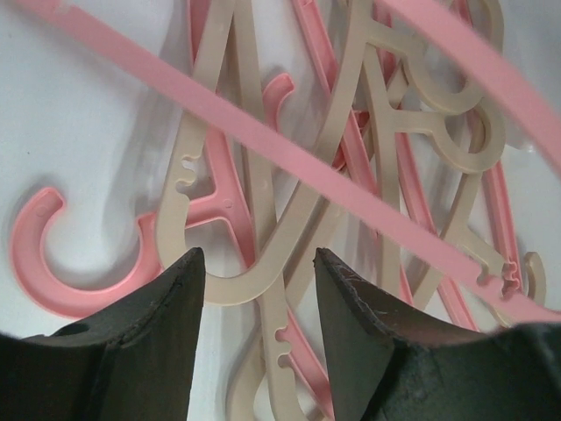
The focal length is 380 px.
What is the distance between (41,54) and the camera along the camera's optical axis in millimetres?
209

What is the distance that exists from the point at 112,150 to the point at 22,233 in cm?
6.6

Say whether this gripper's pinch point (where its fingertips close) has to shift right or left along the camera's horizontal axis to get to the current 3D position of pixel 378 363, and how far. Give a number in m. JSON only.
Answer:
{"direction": "right", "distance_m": 0.026}

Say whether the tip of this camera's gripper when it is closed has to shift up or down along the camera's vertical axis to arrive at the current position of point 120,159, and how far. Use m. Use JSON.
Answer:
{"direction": "up", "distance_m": 0.049}

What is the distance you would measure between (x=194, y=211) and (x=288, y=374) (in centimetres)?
11.5

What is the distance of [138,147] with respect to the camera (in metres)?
0.225

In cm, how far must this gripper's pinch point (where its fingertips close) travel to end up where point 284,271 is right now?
10.7

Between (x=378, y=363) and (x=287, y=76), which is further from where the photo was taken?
(x=287, y=76)

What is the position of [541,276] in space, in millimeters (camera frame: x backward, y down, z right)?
(-359, 62, 243)

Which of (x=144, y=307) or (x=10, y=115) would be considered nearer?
(x=144, y=307)

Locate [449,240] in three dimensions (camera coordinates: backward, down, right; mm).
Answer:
(-308, 24, 135)

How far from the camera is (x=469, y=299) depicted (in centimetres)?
32.5

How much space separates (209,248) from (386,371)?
18.2cm

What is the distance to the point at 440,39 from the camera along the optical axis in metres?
0.188

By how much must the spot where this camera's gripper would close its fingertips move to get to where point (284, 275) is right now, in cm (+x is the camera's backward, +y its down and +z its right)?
(-10.3, 2.5, 1.1)

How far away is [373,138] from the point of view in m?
0.288

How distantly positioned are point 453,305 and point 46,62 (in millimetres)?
334

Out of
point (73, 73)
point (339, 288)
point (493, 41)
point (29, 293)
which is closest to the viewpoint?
point (339, 288)

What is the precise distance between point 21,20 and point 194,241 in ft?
0.527

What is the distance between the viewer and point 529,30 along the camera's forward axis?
417 mm

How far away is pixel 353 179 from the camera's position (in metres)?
0.278

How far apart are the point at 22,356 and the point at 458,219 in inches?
12.82

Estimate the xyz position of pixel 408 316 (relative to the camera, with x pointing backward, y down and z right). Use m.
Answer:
(-0.083, 0.023, 0.028)

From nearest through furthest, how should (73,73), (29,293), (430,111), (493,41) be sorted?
(29,293) < (73,73) < (430,111) < (493,41)

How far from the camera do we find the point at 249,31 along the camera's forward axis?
264 mm

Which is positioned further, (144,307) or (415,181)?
(415,181)

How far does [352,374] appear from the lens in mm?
87
